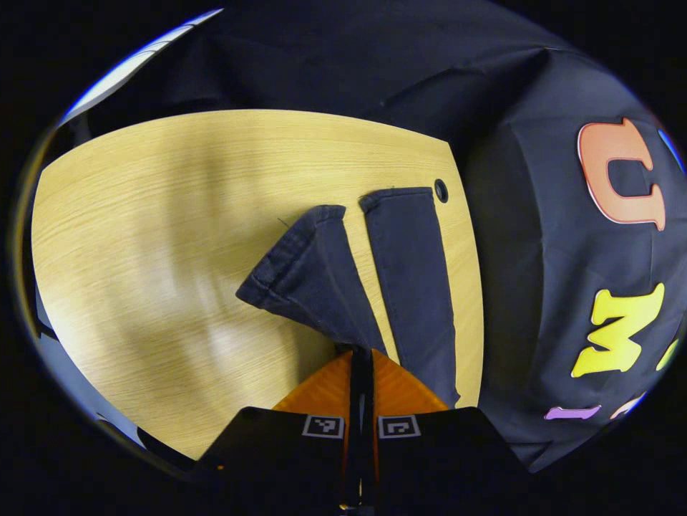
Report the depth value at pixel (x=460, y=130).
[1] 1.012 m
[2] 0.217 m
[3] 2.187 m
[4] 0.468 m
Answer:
4
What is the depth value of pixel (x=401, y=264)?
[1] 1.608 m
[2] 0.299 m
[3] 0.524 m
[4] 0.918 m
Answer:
2
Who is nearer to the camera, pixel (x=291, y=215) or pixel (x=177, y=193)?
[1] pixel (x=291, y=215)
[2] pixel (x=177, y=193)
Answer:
2
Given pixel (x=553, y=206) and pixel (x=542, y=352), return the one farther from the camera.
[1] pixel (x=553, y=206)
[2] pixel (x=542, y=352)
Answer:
2
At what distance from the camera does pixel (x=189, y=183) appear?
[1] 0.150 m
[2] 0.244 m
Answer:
1
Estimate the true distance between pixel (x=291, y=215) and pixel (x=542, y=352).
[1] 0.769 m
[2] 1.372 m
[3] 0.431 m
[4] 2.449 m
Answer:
1
